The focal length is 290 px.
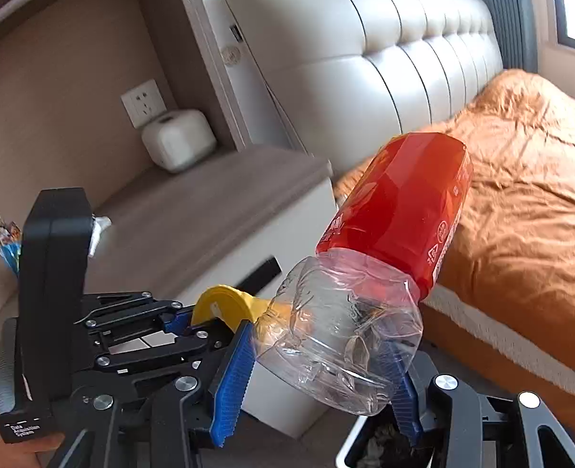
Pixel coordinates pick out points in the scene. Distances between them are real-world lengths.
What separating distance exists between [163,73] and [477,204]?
2.618ft

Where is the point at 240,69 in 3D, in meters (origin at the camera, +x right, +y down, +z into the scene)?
(-0.119, -0.393, 0.618)

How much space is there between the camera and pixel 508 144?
2.448ft

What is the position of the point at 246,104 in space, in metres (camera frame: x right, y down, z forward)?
(-0.105, -0.312, 0.655)

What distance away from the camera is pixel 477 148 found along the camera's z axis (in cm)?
76.9

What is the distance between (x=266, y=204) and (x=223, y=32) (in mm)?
511

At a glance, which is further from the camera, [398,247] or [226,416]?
[398,247]

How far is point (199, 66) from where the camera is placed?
417 millimetres

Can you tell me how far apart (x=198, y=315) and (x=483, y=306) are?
0.57 metres

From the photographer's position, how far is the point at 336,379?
0.08 meters

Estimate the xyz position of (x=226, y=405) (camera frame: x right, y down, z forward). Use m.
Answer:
(-0.019, 0.050, 0.074)

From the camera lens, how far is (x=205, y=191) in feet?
1.39

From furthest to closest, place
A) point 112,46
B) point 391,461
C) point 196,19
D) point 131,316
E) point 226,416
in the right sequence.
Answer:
point 391,461
point 112,46
point 196,19
point 131,316
point 226,416

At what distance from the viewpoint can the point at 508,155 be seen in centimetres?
70.4

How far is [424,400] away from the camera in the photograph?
0.214ft

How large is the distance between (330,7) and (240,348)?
29.91 inches

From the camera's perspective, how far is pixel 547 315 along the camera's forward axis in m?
0.38

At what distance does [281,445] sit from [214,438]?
0.95 metres

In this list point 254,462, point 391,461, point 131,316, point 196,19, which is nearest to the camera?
point 131,316

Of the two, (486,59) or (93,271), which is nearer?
(93,271)

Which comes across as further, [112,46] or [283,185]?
[112,46]

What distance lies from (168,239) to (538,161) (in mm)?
1013

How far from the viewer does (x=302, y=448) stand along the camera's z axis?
74.4 cm
